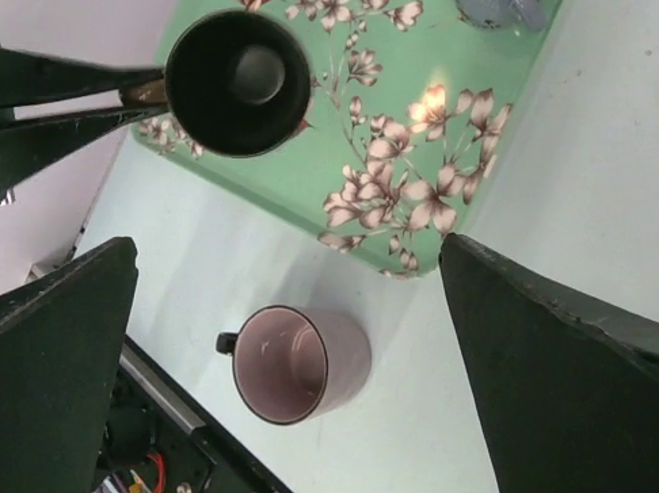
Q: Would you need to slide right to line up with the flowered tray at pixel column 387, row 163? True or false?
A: true
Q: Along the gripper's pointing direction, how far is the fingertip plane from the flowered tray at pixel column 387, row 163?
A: Only counting the approach direction, the flowered tray at pixel column 387, row 163 is forward of the fingertip plane by 24.0 centimetres.
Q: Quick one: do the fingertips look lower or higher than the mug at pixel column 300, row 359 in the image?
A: In the image, the fingertips appear higher than the mug at pixel column 300, row 359.
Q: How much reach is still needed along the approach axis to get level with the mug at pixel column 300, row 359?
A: Ignoring sideways offset, the mug at pixel column 300, row 359 is ahead of the fingertips along the gripper's pointing direction by 10.0 centimetres.
